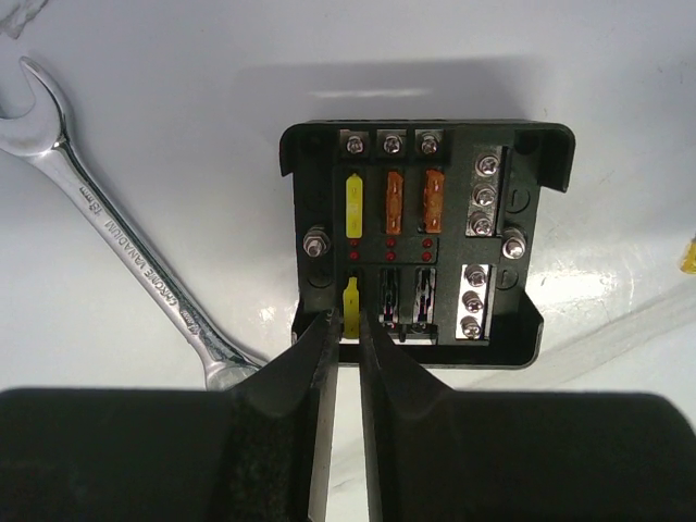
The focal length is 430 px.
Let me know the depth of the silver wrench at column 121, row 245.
About 17.6 centimetres from the camera.
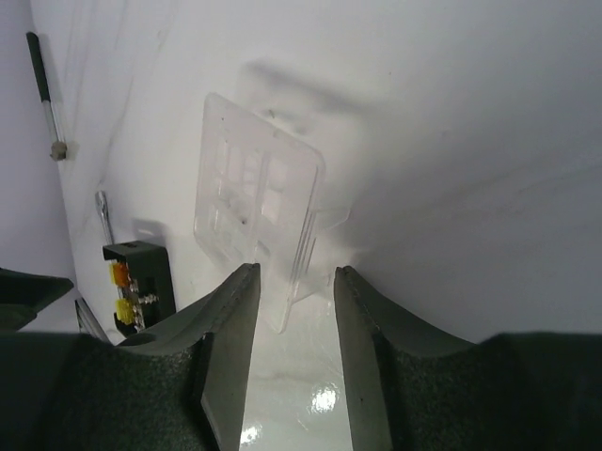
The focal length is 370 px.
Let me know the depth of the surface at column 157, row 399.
About 5.2 centimetres from the camera.
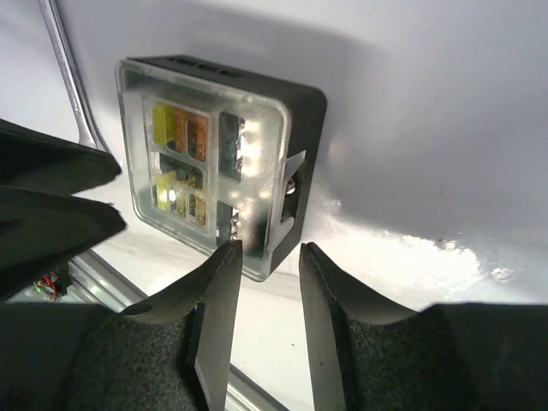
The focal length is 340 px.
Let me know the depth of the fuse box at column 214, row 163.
About 14.3 centimetres from the camera.
